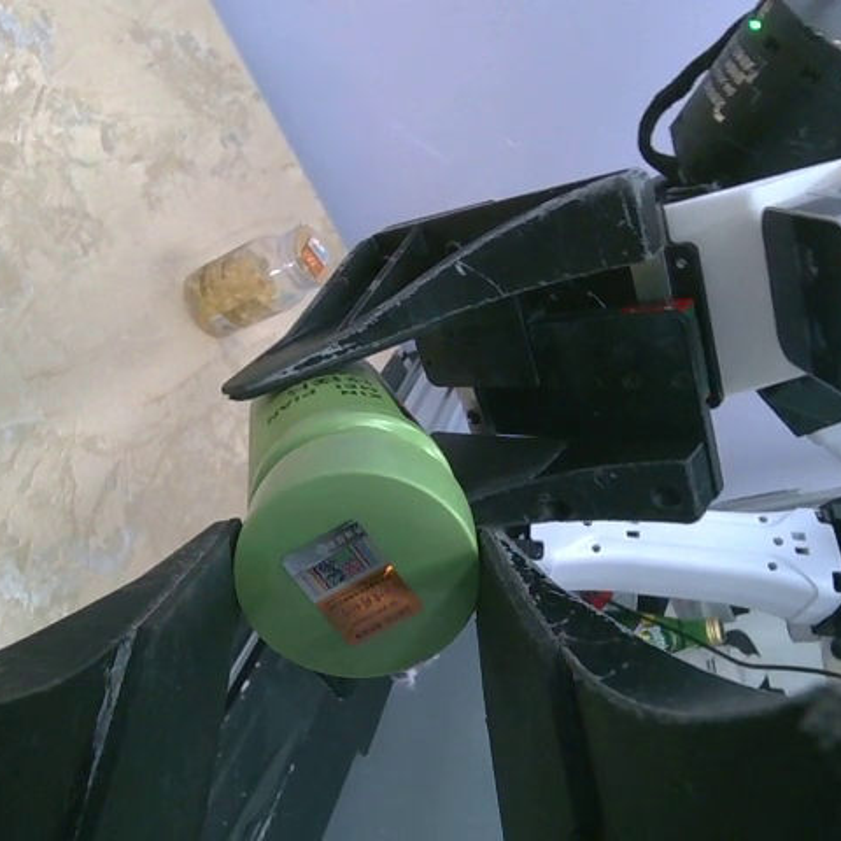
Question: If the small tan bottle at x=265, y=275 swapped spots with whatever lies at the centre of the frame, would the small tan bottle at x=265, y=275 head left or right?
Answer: right

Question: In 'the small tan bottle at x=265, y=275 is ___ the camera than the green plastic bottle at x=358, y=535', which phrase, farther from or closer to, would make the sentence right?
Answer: farther from

